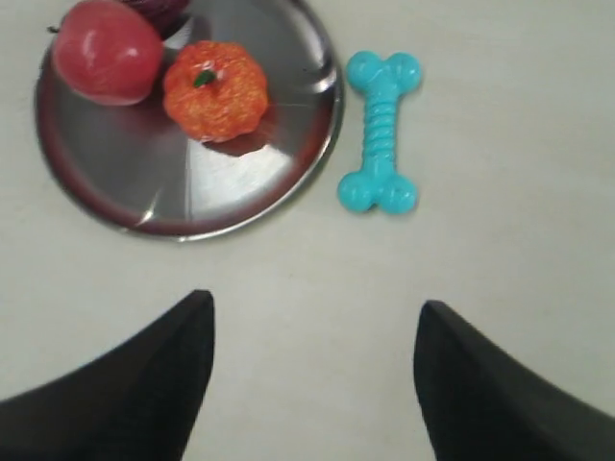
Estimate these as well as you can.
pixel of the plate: <124, 193>
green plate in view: no
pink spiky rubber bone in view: no
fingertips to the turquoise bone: 10.8 inches
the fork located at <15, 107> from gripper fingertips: not visible
